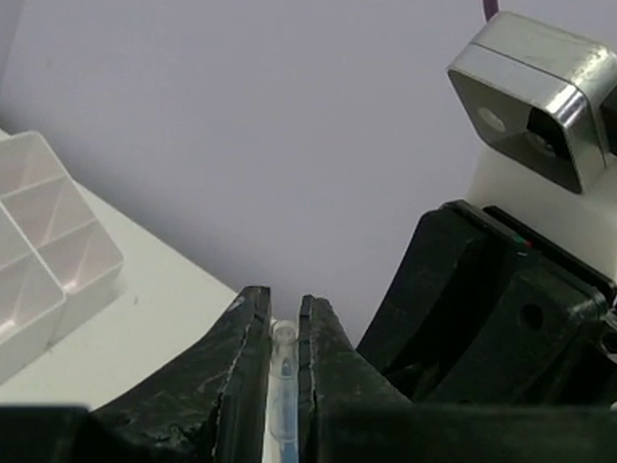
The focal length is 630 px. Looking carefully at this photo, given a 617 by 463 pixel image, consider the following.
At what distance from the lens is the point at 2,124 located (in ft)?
2.951

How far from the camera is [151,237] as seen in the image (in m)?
0.822

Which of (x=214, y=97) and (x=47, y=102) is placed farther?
(x=47, y=102)

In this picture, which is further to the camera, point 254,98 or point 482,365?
point 254,98

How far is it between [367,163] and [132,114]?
31.7cm

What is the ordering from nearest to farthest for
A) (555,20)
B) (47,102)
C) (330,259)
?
(555,20) < (330,259) < (47,102)

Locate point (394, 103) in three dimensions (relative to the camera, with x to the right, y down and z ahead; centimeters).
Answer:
(9.7, -14.4, 71.4)

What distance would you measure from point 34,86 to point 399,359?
813mm

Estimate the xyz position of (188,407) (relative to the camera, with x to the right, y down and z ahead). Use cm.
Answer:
(-1.5, 2.3, 8.1)

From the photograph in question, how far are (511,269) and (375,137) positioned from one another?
1.840ft

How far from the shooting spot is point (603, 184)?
0.575 feet

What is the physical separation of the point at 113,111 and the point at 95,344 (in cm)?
34.1

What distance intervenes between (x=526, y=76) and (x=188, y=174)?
700mm

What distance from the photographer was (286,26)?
2.373ft

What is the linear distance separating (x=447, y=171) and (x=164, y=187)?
373mm

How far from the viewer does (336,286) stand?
814 mm

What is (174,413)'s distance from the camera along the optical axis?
78mm

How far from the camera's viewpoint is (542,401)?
176 mm

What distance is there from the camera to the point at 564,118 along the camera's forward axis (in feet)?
0.507

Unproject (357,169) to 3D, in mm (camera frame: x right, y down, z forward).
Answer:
(58, -73, 753)

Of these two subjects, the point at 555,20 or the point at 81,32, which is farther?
the point at 81,32

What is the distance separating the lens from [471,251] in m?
0.188

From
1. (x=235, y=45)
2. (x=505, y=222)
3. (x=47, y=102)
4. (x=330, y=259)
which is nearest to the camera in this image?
(x=505, y=222)
